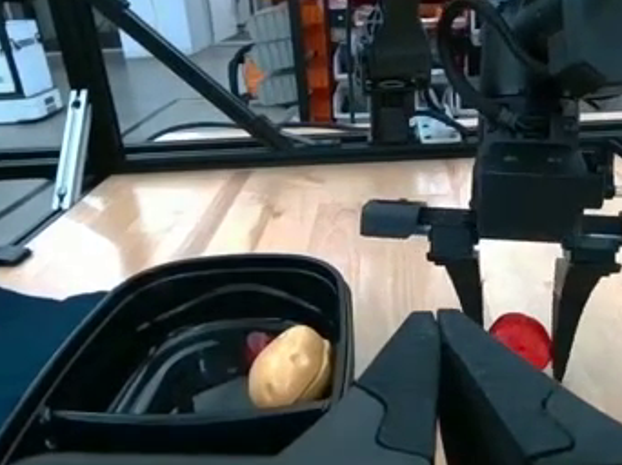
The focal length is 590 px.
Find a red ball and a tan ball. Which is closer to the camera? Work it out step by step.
Red ball: pixel (515, 327), depth ≈ 34.2 cm
Tan ball: pixel (290, 375), depth ≈ 31.0 cm
Compare the depths: 31.0 < 34.2
Closer to the camera: tan ball
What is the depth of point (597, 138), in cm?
70.1
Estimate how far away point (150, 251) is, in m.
0.515
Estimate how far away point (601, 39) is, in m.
0.236
